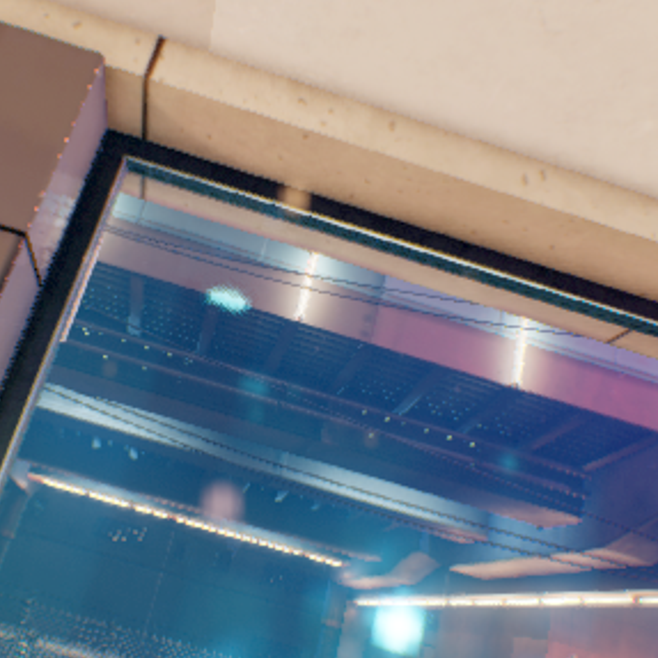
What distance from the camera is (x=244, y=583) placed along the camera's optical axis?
52.7 m

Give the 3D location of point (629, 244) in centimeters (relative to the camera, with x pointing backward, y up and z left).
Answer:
(-222, 25, -86)

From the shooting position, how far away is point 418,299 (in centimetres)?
1677

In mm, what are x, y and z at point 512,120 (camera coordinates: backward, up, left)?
(-2057, 570, -489)

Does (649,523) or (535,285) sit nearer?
(535,285)

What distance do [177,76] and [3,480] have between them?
116cm

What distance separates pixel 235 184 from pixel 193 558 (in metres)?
56.1

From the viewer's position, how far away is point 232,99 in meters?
2.00

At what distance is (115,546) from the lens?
5129 centimetres

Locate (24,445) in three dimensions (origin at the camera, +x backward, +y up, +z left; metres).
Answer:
(-32.27, -5.32, 13.99)

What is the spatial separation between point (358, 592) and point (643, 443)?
26.8 metres

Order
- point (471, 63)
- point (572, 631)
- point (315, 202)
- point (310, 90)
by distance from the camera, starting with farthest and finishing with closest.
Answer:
point (572, 631), point (315, 202), point (310, 90), point (471, 63)

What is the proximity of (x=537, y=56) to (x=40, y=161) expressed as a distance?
4.09 feet

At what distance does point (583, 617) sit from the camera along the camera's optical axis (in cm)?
3254

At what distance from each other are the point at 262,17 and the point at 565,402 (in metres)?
16.2

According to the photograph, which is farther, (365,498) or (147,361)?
(365,498)

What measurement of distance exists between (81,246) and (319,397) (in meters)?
17.2

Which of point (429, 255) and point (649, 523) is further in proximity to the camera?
point (649, 523)

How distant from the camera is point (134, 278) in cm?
1576

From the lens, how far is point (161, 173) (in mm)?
2189

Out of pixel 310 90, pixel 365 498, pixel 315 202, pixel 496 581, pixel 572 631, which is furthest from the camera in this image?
pixel 572 631

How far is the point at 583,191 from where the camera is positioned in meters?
2.18

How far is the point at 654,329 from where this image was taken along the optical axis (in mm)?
2442
